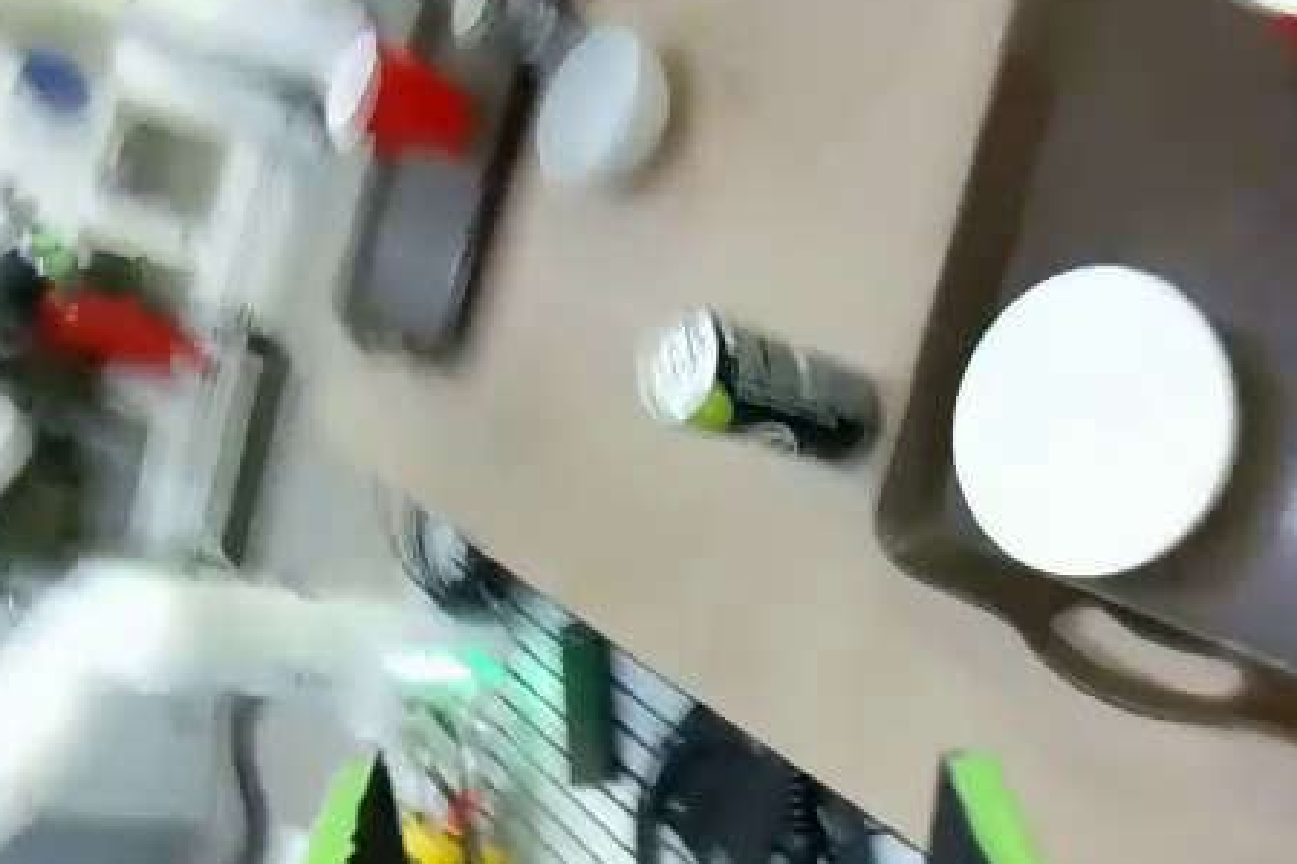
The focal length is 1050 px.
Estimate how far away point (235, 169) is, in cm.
423.0
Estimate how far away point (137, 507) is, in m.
4.154
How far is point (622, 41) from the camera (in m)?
0.665
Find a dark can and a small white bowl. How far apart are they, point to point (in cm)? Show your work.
Dark can: pixel (712, 377), depth ≈ 43.9 cm
Small white bowl: pixel (605, 117), depth ≈ 67.2 cm
Offset across the image ≈ 20.7 cm
Depth offset = 67.2 − 43.9 = 23.3 cm
Total distance = √(offset across the image² + depth offset²) = √(20.7² + 23.3²) = 31.2 cm
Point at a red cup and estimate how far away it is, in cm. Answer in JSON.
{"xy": [385, 96], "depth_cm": 87.6}
